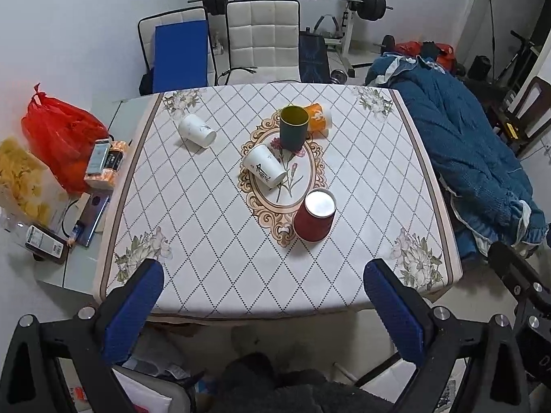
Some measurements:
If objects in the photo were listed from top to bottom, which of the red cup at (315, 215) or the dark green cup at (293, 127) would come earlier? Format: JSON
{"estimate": "the dark green cup"}
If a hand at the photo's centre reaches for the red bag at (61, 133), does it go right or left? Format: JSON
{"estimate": "left"}
